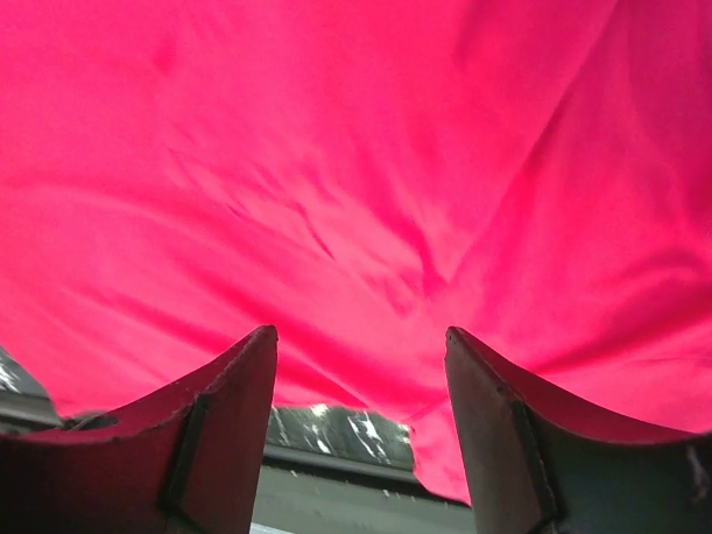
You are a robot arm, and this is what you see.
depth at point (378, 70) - 18 cm
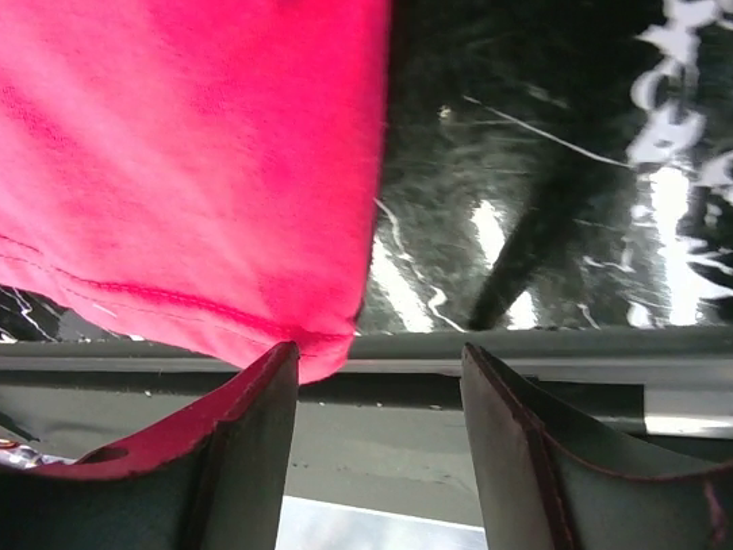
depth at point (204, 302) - 16 cm
